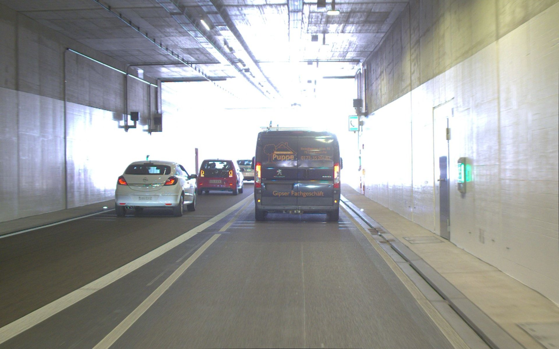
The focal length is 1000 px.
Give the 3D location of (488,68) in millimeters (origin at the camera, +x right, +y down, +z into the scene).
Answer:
(3039, -1467, 14346)

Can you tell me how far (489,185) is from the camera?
47.5 feet

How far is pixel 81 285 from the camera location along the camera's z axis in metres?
12.2

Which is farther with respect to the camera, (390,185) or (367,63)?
(367,63)

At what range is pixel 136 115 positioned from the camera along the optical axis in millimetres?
36933

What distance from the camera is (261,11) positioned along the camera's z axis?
2412 centimetres

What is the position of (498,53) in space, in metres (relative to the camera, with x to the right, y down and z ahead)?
(3.02, -1.60, 13.66)

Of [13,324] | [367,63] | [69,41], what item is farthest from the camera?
[367,63]

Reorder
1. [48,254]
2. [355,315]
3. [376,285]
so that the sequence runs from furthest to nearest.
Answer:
1. [48,254]
2. [376,285]
3. [355,315]

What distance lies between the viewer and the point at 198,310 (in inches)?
408

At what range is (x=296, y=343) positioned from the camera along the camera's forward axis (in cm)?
852

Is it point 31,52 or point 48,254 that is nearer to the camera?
point 48,254

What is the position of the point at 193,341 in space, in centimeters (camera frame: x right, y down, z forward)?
(-72, 145, 853)

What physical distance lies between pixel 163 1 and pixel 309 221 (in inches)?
242

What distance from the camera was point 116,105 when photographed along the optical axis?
33.6m

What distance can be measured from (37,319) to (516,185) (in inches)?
245

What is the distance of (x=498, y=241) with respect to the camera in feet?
45.7

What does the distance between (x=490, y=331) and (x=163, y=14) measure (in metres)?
16.9

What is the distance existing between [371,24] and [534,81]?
51.2ft

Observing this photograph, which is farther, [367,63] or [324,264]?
[367,63]

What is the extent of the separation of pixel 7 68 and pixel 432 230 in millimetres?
10026

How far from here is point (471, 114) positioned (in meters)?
16.0

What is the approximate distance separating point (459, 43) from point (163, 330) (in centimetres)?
977
